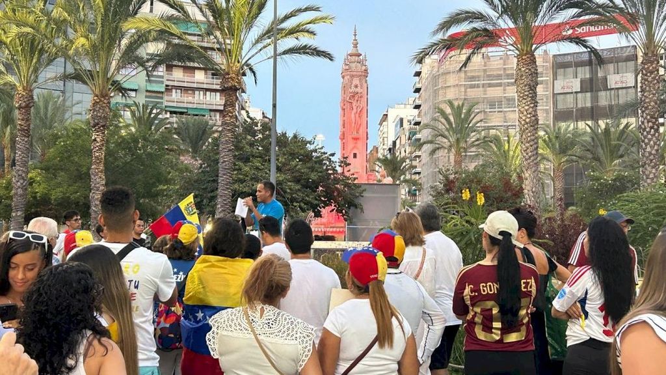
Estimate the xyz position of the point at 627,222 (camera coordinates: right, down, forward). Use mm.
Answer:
(2444, 294, 5305)

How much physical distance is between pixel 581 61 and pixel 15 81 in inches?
2023

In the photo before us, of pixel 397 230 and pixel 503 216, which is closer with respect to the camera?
pixel 503 216

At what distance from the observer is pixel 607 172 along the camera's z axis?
40469 millimetres

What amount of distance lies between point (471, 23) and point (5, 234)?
17.8 m

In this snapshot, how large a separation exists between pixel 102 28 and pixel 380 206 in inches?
626

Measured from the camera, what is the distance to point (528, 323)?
4133 mm

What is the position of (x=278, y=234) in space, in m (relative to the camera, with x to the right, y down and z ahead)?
(-0.47, 0.40, 5.43)

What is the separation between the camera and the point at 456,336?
7289 millimetres

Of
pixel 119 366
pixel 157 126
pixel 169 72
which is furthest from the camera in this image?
pixel 169 72

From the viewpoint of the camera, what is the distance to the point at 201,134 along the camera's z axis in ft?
170

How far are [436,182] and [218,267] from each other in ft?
199

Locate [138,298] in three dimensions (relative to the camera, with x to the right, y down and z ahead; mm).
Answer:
(-1079, 614, 3539)

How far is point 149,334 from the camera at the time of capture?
355cm

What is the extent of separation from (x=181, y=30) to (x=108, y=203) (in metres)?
17.4

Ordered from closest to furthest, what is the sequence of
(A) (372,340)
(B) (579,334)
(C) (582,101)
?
(A) (372,340), (B) (579,334), (C) (582,101)

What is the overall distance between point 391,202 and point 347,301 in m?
28.0

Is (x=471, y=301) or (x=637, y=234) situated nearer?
(x=471, y=301)

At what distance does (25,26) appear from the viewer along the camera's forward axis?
1866 cm

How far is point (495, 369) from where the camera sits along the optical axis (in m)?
4.02

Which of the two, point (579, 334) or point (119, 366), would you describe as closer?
point (119, 366)

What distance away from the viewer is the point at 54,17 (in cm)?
1898

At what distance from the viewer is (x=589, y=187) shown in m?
39.8
